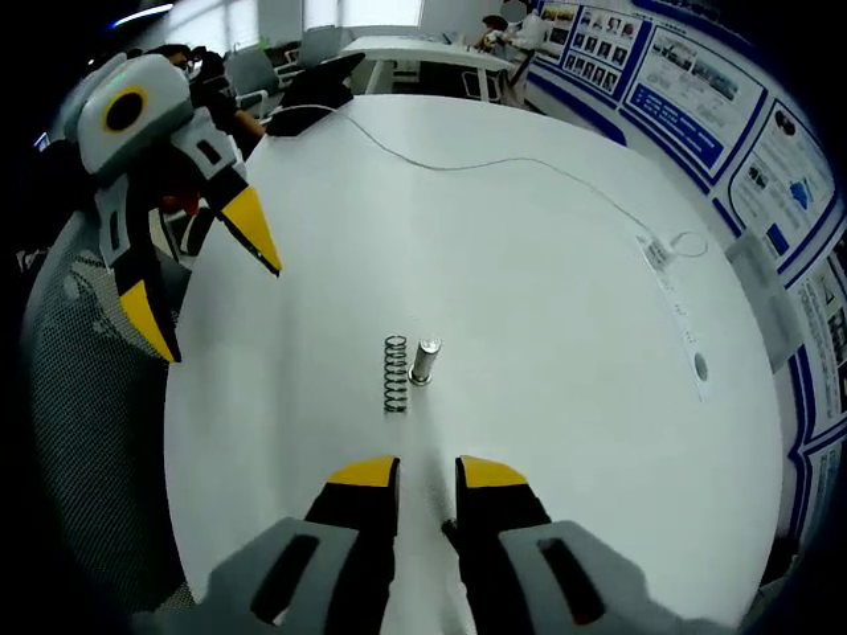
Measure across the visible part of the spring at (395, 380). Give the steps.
Actual size ~ 5.6 cm
Edge pixels: (395, 335), (395, 412)
Size in the image = 412 - 335 = 77 px
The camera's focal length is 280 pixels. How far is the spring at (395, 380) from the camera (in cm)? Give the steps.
Distance from the camera = focal length * actual size / size in the image = 280 * 5.6 / 77 = 20.4 cm
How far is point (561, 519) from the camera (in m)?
0.154
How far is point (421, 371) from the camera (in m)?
0.168
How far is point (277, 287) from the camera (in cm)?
21.2
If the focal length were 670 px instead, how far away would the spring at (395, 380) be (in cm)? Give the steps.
Distance from the camera = focal length * actual size / size in the image = 670 * 5.6 / 77 = 48.7 cm
